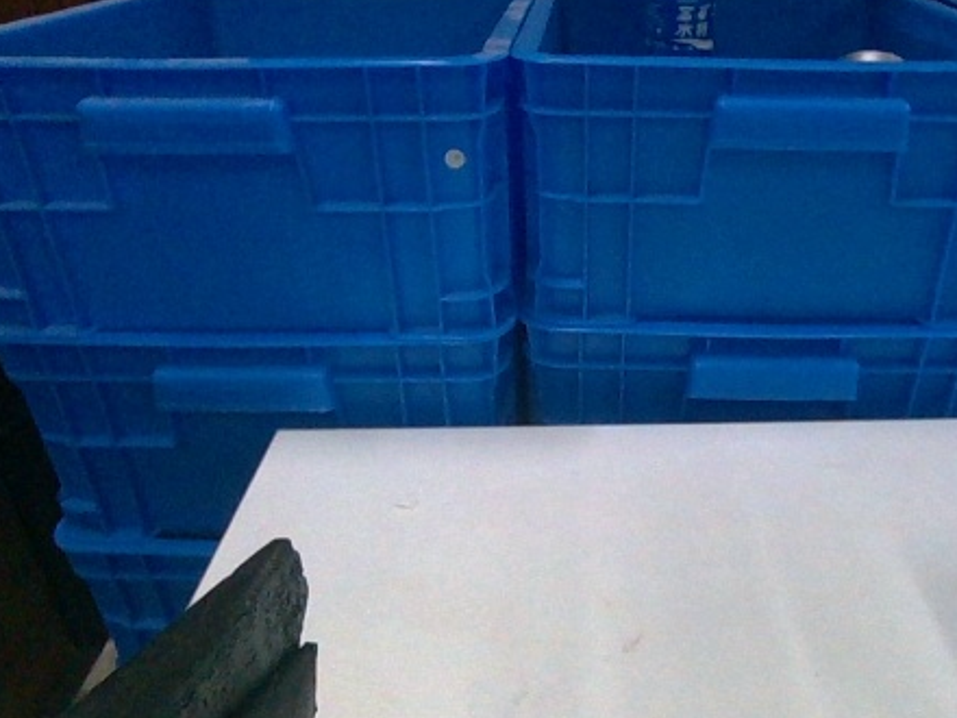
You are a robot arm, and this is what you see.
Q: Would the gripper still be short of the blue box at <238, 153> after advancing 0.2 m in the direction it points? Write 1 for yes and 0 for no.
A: 1
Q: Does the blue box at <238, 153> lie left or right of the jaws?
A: left
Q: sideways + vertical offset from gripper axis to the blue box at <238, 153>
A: 0.190 m to the left / 0.063 m down
